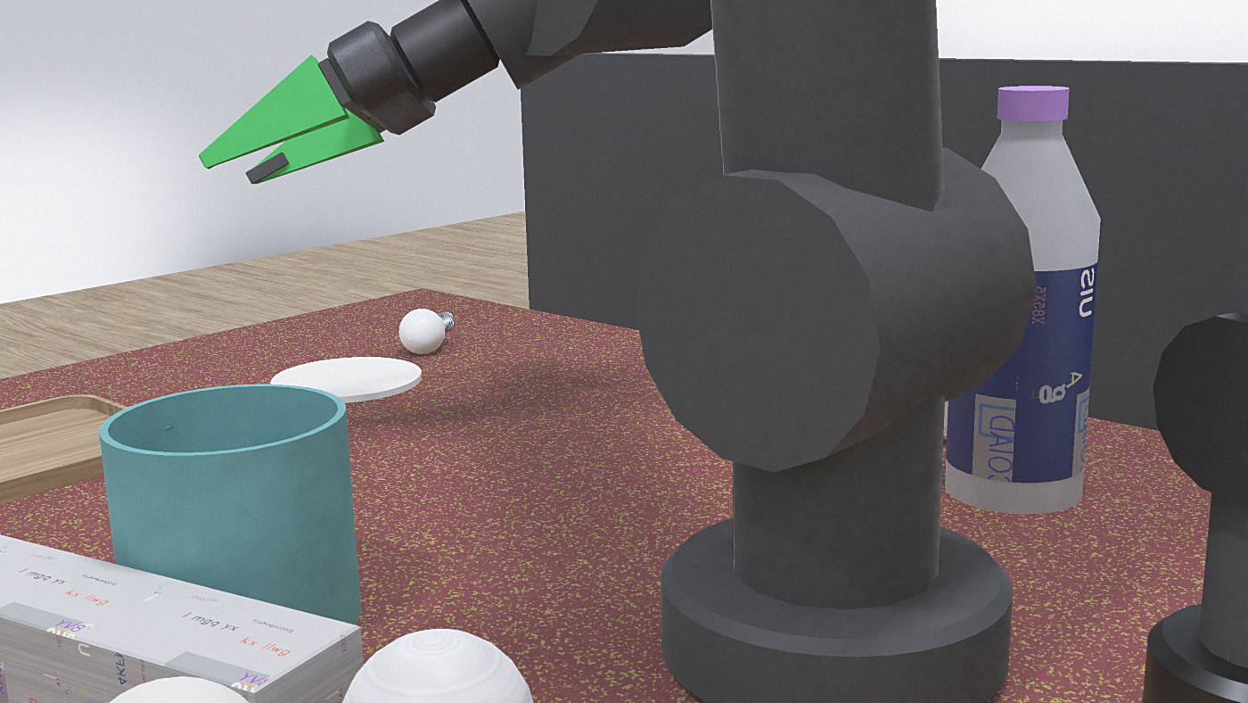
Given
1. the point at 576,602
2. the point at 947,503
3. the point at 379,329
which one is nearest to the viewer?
the point at 576,602

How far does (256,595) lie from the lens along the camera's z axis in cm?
48.7

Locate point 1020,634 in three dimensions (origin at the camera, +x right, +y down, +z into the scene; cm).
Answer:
(14.7, 10.5, 50.7)

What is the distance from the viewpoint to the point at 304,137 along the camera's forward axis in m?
0.728

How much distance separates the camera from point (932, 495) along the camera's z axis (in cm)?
45.9

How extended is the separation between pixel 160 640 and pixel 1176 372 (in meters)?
0.320

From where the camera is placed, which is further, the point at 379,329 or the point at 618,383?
the point at 379,329

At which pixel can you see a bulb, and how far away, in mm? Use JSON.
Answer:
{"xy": [424, 330], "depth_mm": 910}

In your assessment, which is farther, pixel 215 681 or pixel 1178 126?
pixel 1178 126

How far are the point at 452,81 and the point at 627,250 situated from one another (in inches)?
19.13

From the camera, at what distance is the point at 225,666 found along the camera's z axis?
1.353ft

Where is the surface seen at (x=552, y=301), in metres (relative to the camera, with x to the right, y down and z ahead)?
(-0.064, -0.044, 1.229)

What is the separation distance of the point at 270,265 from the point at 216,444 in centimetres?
500.6

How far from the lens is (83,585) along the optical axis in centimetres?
47.2

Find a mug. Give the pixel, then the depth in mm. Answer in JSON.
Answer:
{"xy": [239, 497], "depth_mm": 477}

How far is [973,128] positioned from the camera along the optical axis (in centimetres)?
91.7

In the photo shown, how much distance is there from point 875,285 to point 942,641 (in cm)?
12.1

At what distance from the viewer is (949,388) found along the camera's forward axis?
0.455m

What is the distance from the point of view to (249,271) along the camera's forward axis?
5280 millimetres
